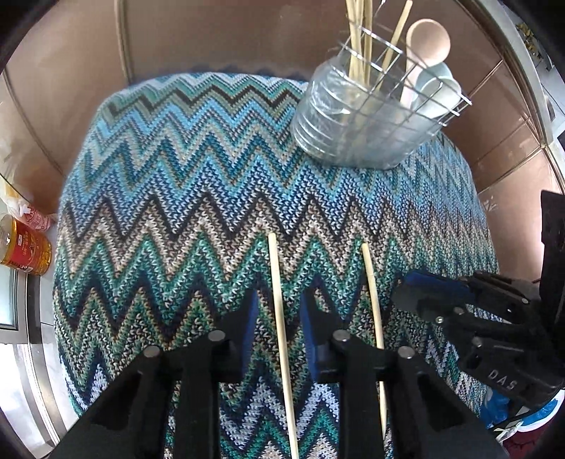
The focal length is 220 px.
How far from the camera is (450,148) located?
289mm

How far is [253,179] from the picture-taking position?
17.3cm

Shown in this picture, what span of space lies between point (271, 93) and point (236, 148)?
106mm

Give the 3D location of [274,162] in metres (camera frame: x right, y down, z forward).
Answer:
(-0.004, -0.066, 0.184)

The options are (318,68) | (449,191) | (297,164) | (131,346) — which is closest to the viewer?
(131,346)

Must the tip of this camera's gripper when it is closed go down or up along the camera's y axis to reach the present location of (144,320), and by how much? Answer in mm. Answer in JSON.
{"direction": "down", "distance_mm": 22}

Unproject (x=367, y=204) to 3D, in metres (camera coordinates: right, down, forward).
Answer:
(0.082, -0.031, 0.192)

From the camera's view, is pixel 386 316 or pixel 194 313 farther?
pixel 386 316

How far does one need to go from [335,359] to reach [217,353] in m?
0.04

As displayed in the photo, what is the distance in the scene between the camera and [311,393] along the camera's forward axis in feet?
0.42

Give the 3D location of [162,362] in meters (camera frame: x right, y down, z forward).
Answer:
(-0.044, 0.047, 0.063)

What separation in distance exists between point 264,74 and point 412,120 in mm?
211

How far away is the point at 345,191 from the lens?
0.19 metres

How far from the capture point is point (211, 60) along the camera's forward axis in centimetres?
20.3

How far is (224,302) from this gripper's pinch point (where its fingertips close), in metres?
0.04

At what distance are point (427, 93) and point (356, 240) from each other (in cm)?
15.7

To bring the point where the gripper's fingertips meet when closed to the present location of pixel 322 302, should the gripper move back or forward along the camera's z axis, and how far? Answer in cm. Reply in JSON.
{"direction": "forward", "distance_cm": 2.4}

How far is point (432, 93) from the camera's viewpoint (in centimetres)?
12.7

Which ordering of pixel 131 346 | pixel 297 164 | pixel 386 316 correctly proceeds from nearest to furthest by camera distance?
pixel 131 346, pixel 386 316, pixel 297 164

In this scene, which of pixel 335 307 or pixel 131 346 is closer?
pixel 131 346

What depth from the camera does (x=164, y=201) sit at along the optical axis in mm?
148

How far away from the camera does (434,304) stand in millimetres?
103

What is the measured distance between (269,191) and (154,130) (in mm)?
131

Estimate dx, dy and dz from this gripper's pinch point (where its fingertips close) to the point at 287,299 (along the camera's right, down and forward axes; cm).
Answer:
(0.6, 0.9, 1.9)

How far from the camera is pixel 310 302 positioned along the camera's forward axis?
106mm

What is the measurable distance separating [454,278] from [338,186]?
0.616 ft
